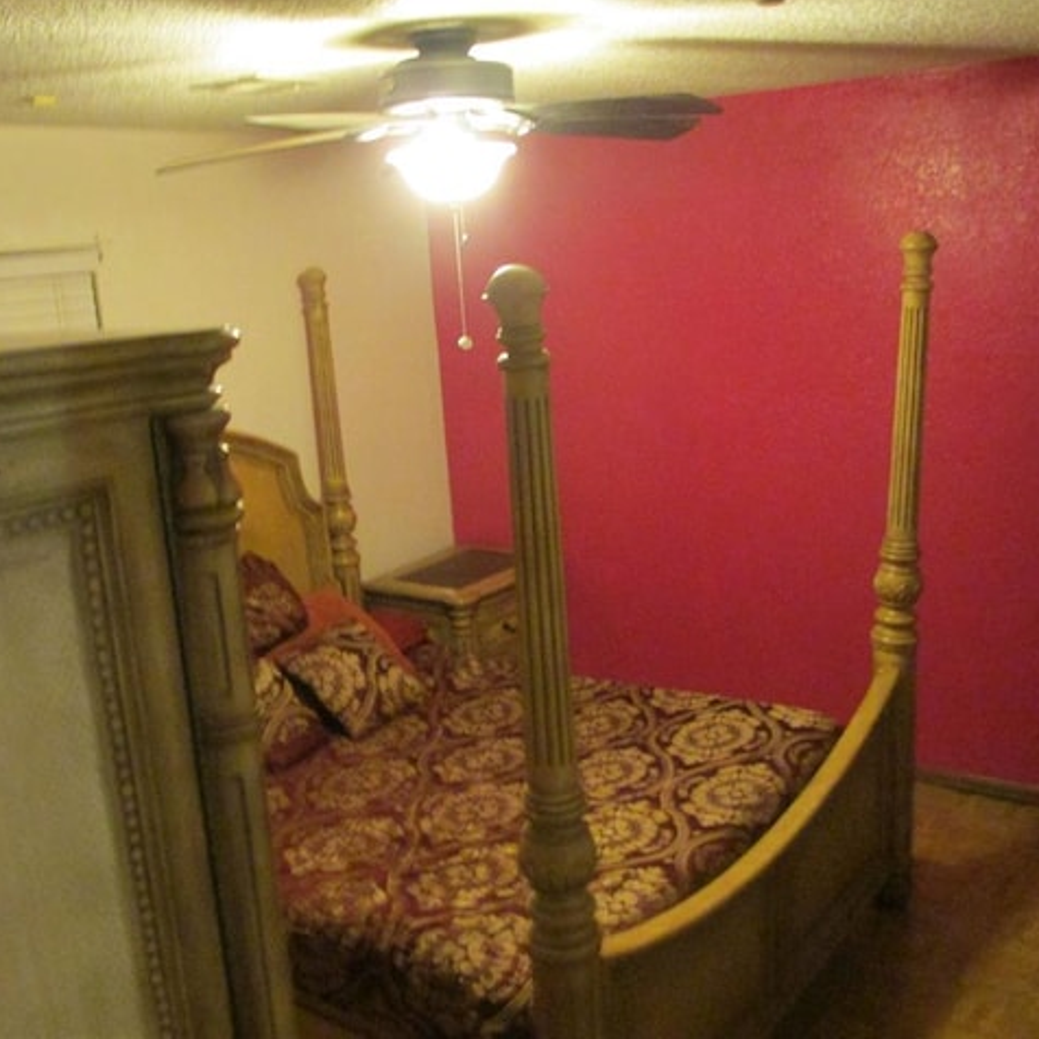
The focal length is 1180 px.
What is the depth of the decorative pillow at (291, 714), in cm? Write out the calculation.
Endpoints: (257, 659), (306, 758)
Physical span ≈ 29.0 cm
Span in the image = √((306 - 257)² + (758 - 659)²) = 110 px
Distance = focal length · physical span / span in the image = 1180 · 29.0 / 110 = 311.1 cm
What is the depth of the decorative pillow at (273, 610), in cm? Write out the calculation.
Endpoints: (249, 552), (265, 654)
Physical span ≈ 30.5 cm
Span in the image = √((265 - 249)² + (654 - 552)²) = 103 px
Distance = focal length · physical span / span in the image = 1180 · 30.5 / 103 = 349.4 cm
